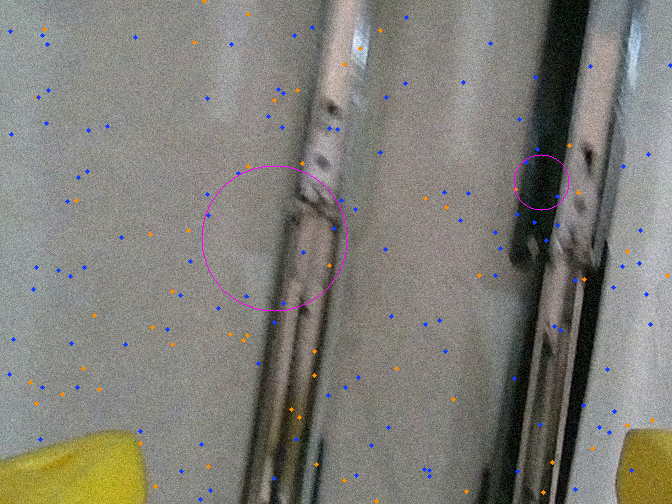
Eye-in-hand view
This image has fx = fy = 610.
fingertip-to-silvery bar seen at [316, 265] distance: 0.114 m.
